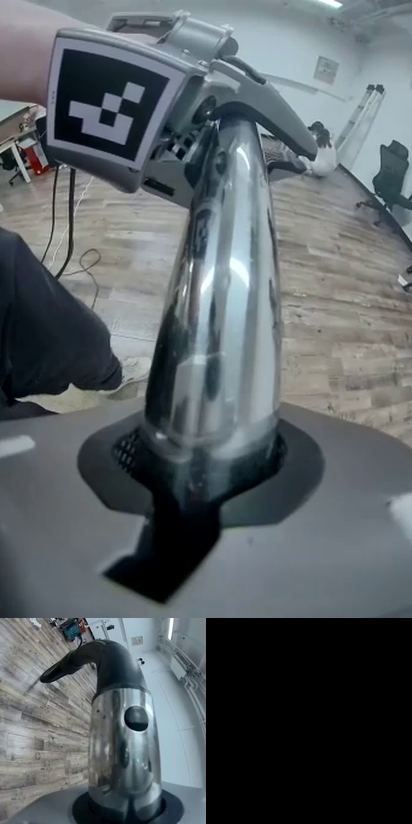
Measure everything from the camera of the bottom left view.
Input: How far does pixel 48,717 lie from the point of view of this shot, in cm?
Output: Looks like 89.6 cm.
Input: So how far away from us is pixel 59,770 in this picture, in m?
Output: It's roughly 0.786 m from the lens.
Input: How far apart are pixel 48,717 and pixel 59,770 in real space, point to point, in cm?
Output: My estimate is 56.1 cm.
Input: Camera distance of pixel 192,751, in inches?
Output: Estimated at 58.1 in.
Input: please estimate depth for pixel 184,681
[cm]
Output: Somewhere near 195.6 cm.
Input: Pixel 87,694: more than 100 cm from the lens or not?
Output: Yes
